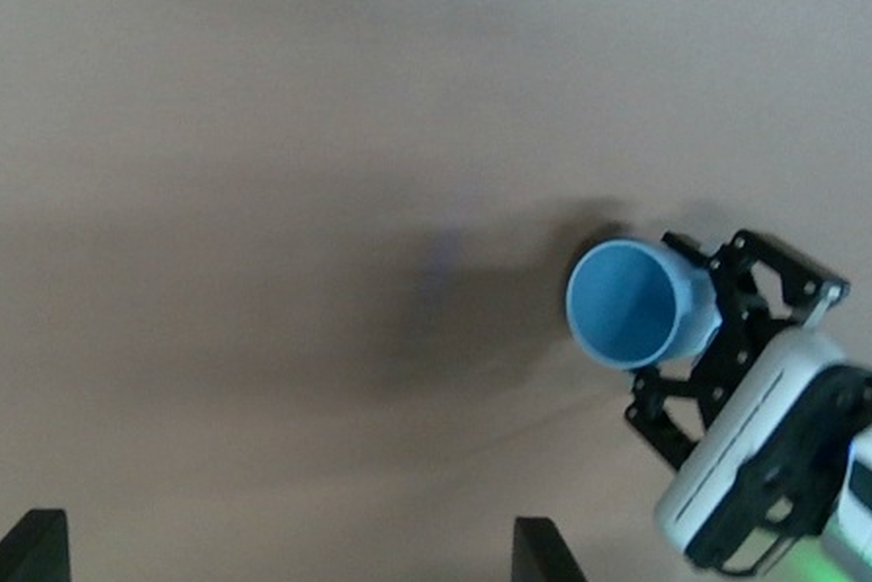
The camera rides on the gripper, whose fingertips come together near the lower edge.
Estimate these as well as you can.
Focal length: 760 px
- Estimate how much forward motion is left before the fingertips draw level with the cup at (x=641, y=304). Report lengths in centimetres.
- 31.7 cm
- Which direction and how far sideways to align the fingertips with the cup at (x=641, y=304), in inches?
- 8.0 in right
